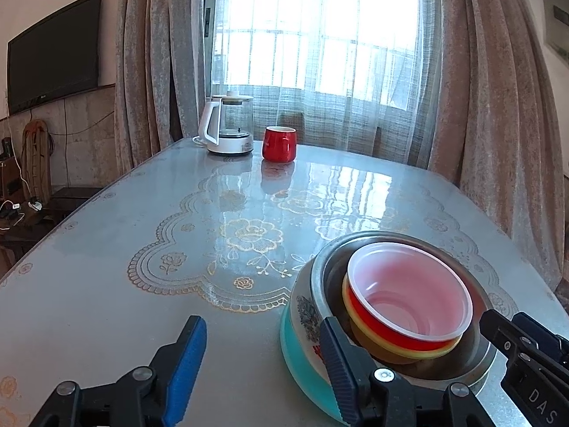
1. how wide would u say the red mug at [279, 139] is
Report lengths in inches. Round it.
Somewhere near 3 in.
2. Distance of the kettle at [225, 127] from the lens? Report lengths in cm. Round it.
The camera is 69 cm from the kettle at [225, 127].
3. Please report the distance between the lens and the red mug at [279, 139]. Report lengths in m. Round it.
The red mug at [279, 139] sits about 0.63 m away.
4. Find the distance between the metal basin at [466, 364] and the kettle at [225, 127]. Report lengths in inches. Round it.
approx 29 in
